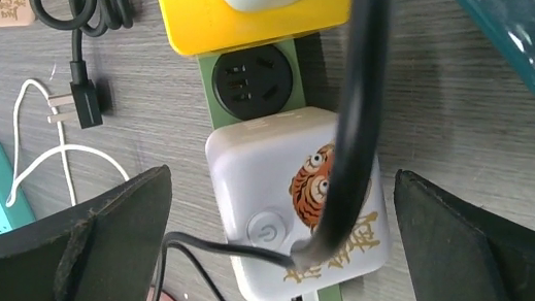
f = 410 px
is the strip at <255, 77> within 0.061 metres of the gripper fingertips, measured straight-line? yep
Measured from the camera's view, what's the offset of the strip at <255, 77> from the white tiger-print adapter at <265, 191> in left/right, up/down and forward/back? left: 0.006 metres; up: 0.042 metres; forward: 0.038 metres
From the strip at <255, 77> to the yellow cube at <265, 21>: what is the 3D move in camera-relative left/right, up/down and forward/back? right: 0.007 metres; up: 0.013 metres; back: 0.042 metres
